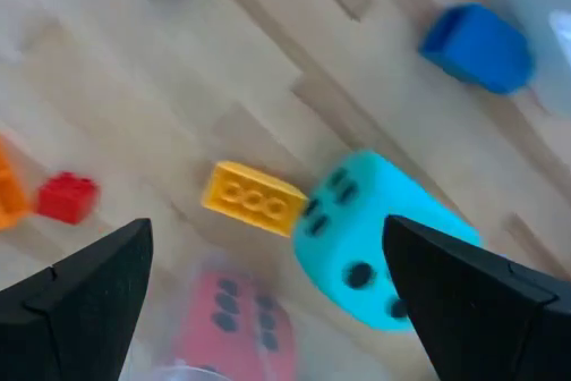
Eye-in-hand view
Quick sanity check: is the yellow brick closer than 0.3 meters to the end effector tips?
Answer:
Yes.
